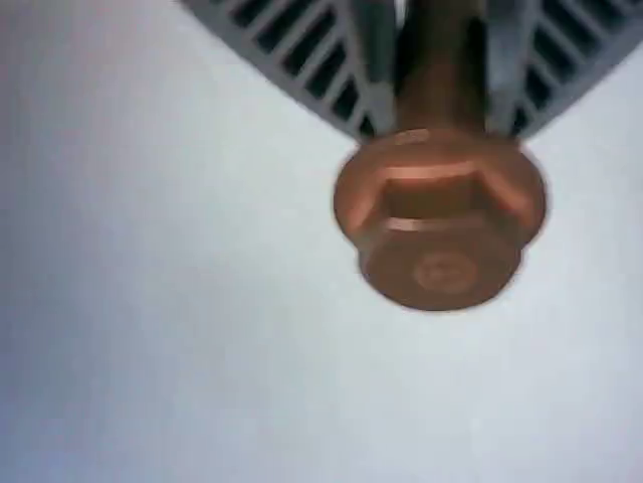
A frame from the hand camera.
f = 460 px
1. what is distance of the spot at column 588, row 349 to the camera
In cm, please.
27.7 centimetres
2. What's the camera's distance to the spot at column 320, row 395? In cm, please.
28.2 centimetres
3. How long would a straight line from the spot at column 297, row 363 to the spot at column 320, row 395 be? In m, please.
0.024 metres
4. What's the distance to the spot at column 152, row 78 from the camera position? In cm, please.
28.2 centimetres
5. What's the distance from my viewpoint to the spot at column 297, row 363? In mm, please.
283 millimetres
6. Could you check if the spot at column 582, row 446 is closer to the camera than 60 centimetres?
Yep
